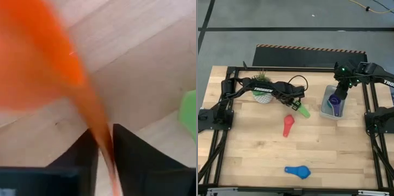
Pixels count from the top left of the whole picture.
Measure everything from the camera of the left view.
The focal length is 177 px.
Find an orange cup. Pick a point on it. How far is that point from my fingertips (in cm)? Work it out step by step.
Where the fingertips would meet: at (104, 130), depth ~ 11.0 cm
Orange cup: at (5, 49), depth ~ 11.6 cm
Ahead = object depth - fingertip depth = 11.6 - 11.0 = 0.6 cm
Right of the fingertips ~ -6.5 cm
Down from the fingertips ~ -5.2 cm
Total distance = sqrt(ahead**2 + right**2 + down**2) = sqrt(0.6**2 + (-6.5)**2 + (-5.2)**2) = 8.3 cm
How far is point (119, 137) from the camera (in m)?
0.09
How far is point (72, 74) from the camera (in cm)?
11.4
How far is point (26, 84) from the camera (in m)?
0.12
